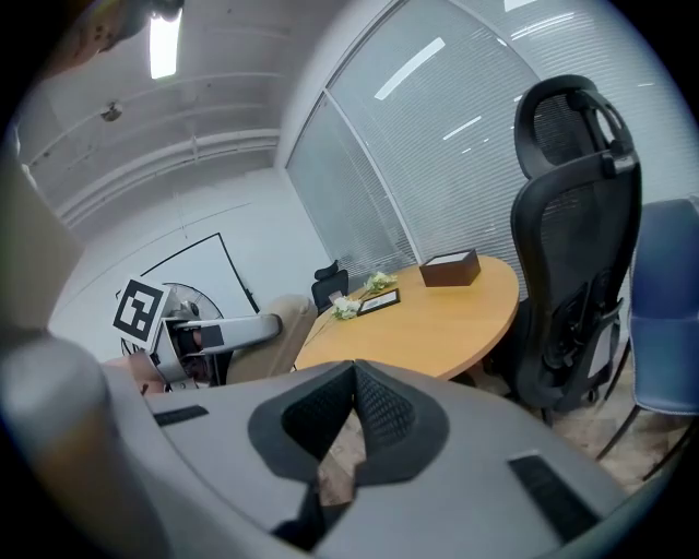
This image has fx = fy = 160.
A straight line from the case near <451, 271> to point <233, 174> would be 2.50 m long.
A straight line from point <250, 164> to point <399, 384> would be 2.65 m long.
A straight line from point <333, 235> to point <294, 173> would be 0.93 m long.
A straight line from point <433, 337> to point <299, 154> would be 2.02 m long.
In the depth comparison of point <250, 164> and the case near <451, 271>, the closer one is the case near <451, 271>.
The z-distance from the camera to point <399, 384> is 0.07 m.
